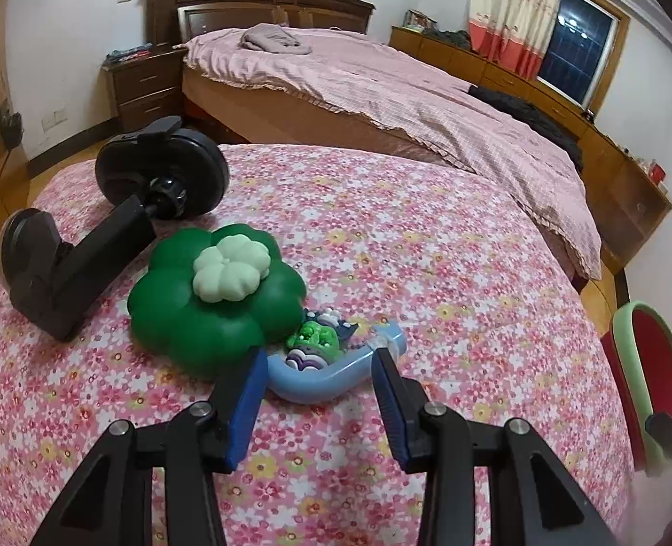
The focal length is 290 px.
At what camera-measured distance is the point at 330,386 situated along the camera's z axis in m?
0.119

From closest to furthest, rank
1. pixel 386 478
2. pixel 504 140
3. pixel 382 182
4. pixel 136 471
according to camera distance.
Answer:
pixel 136 471 < pixel 386 478 < pixel 382 182 < pixel 504 140

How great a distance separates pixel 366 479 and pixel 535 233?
0.998 feet

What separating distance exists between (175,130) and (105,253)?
0.286 ft

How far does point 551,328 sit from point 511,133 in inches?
36.79

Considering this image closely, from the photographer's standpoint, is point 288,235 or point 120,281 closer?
point 120,281

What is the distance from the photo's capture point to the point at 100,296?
13.3cm

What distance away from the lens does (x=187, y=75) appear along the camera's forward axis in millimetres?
1106

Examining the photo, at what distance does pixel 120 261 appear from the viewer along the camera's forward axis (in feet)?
0.425

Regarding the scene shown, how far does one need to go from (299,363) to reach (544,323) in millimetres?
198

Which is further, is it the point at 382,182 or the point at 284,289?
the point at 382,182

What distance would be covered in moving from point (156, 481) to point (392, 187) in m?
0.280

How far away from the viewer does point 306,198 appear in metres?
0.221

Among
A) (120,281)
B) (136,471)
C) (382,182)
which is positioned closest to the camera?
(136,471)

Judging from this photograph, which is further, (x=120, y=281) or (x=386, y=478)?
(x=120, y=281)

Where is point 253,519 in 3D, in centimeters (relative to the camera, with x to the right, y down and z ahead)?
(-3.4, 10.5, 8.6)

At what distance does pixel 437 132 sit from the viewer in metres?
0.656

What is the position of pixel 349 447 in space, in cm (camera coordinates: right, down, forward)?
(0.7, 8.0, 11.5)

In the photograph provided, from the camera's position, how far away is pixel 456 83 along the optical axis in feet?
4.391

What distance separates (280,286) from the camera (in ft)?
0.456

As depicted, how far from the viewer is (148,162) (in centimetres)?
14.5

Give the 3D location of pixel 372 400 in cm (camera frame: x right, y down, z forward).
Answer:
(1.9, 6.3, 13.3)

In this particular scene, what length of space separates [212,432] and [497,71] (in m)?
3.195
